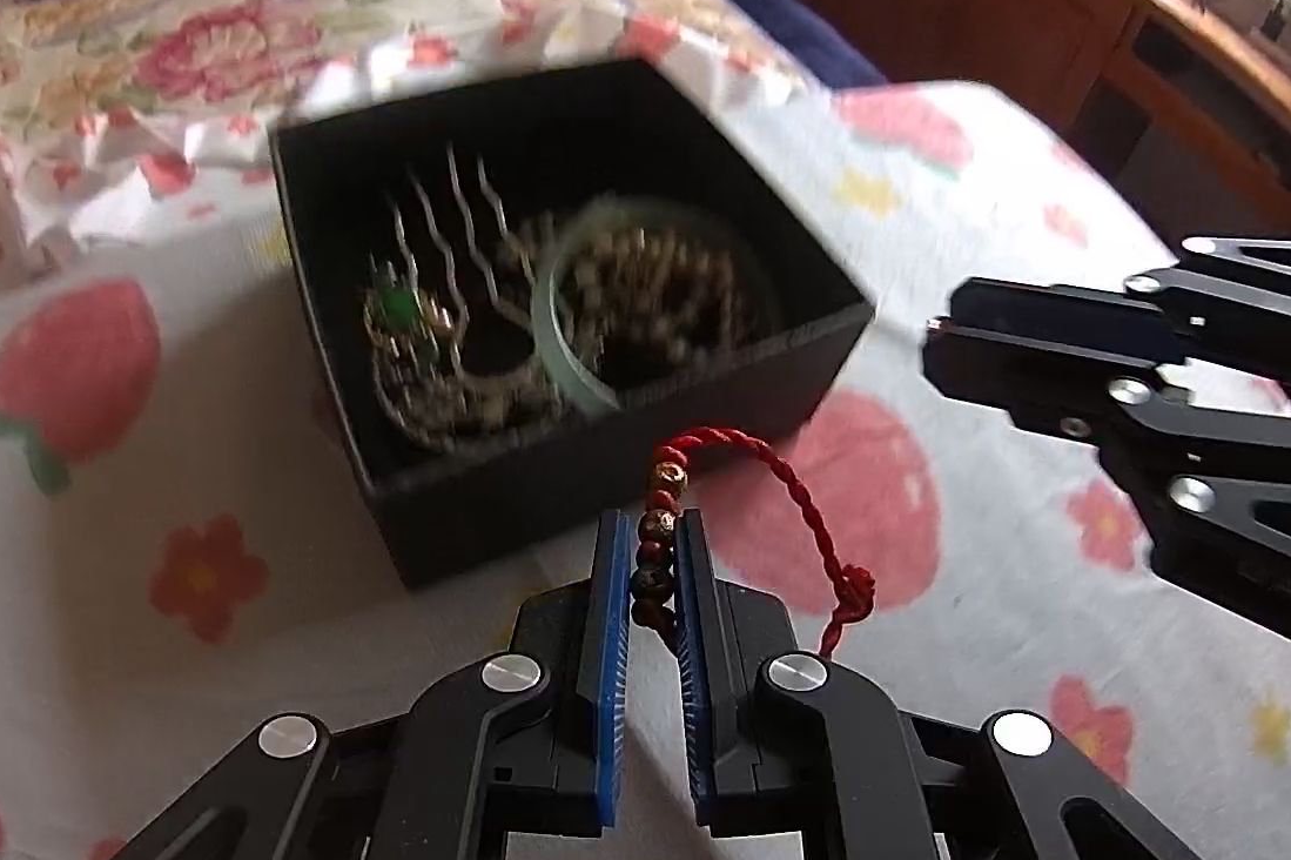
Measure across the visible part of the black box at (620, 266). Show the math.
True span ≈ 13.7 cm
Opposite edges: (324, 365), (789, 210)
Span in pixels = √((789 - 324)² + (365 - 210)²) = 490 px
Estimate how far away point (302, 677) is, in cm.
14.9
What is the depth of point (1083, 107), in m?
1.102
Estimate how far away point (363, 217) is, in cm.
21.4
